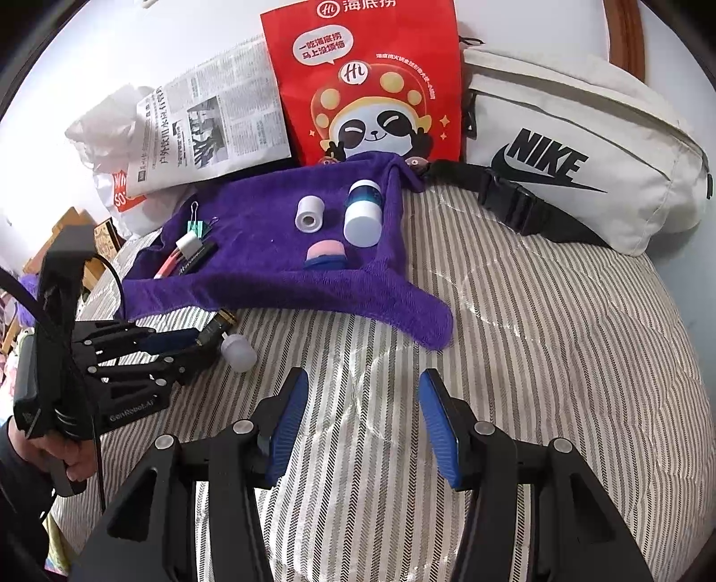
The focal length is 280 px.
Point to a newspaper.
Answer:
(215, 120)

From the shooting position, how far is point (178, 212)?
1.107ft

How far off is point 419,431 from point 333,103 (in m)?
0.356

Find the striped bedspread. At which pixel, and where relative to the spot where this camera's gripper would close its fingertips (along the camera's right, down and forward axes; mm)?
(537,336), offset (127, -13, 45)

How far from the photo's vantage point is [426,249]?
0.249 meters

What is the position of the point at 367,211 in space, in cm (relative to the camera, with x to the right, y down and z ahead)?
(0.3, -8.2, 23.3)

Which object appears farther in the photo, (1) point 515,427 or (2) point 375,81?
(2) point 375,81

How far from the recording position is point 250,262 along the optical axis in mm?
269

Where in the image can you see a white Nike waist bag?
[581,156]

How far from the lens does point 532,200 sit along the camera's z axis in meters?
0.219

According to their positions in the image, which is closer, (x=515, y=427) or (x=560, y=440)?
(x=560, y=440)

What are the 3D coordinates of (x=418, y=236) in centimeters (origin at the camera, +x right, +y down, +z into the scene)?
(5.4, -6.7, 26.3)

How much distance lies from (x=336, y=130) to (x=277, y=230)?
152 millimetres

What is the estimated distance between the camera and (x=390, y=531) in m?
0.113

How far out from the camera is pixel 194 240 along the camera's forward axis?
287mm

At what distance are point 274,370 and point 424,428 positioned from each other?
4.44 inches

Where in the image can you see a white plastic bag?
[104, 134]

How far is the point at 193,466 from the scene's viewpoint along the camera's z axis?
6.1cm

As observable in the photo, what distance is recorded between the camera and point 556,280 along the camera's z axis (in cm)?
20.3

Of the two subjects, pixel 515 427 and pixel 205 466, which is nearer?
pixel 205 466

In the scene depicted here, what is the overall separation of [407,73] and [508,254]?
0.237 metres

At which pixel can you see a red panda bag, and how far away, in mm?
[362,85], 253 mm
